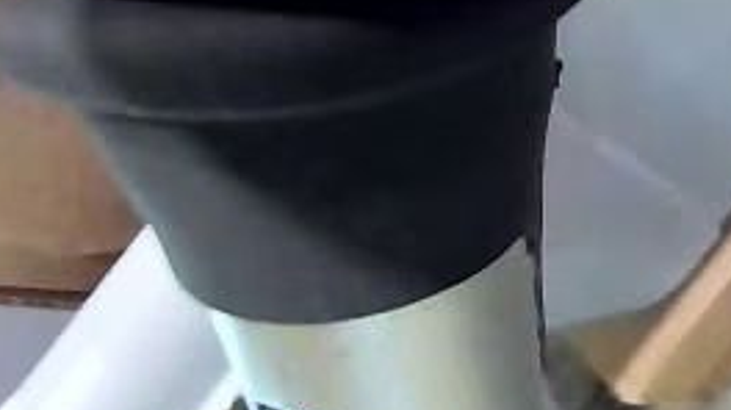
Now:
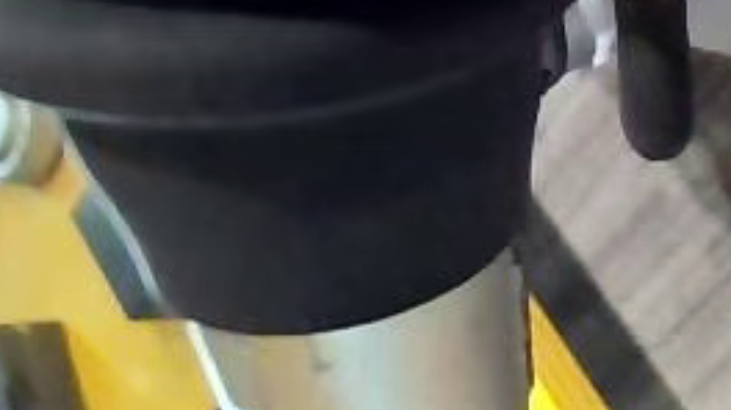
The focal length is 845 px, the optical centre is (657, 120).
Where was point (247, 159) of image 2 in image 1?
on the gripper
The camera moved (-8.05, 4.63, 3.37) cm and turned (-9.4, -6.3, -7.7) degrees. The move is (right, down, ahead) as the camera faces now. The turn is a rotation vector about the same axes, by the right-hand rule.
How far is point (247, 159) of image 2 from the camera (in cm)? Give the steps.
Match in image 1: it moves with the camera, so can't triangulate
Depth by eye ~ 5.3 cm
